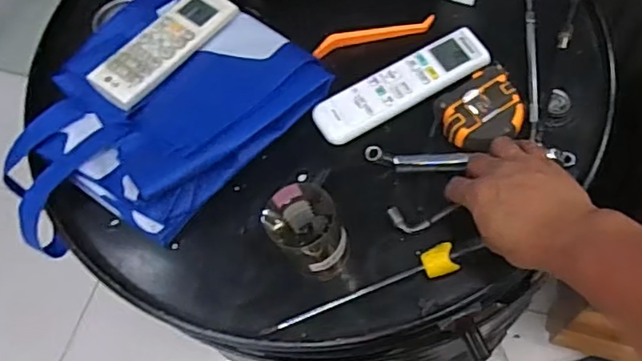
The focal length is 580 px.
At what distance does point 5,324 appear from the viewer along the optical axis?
1.660 metres

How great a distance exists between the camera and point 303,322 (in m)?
0.490

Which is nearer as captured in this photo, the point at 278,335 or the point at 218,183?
the point at 278,335

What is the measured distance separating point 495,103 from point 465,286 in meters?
0.169

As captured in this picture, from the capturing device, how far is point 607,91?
536mm

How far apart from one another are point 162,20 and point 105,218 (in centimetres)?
20.6

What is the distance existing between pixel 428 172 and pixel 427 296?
11.4 centimetres

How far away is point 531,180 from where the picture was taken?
405 mm

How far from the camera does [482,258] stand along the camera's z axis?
48.6 centimetres

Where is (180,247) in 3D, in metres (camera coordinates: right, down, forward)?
(-0.121, 0.061, 0.549)

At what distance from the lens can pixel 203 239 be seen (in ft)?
1.802

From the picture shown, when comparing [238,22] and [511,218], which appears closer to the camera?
[511,218]

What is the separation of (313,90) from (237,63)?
0.083 m

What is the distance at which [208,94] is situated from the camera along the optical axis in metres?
0.564

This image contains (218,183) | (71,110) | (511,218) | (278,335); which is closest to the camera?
(511,218)

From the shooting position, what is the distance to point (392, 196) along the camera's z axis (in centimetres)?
53.0

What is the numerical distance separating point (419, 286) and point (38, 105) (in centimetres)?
41.9

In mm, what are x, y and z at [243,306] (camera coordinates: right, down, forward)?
(-63, 110, 522)

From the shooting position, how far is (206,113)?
546 millimetres

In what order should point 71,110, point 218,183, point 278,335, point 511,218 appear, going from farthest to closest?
point 71,110 > point 218,183 > point 278,335 > point 511,218

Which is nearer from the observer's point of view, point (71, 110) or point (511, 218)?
point (511, 218)

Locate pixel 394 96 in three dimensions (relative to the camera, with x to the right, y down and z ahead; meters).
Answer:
(0.072, -0.080, 0.548)

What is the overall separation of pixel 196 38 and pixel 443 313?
1.183 feet
